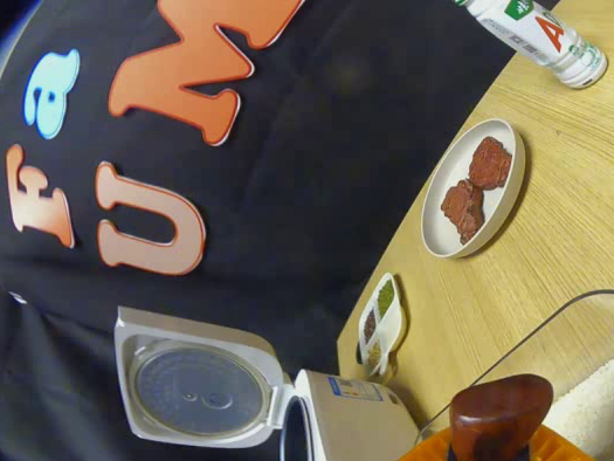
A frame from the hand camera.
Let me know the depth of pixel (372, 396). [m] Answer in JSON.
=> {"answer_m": 0.385}
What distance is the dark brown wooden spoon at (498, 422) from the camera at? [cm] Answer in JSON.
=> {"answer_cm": 7.7}
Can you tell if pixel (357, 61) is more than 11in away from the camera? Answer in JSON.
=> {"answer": true}
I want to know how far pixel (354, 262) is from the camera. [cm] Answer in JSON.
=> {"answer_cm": 92.3}
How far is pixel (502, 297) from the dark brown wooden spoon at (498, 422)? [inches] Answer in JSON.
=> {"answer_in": 11.8}
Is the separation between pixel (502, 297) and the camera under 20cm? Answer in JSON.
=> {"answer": false}
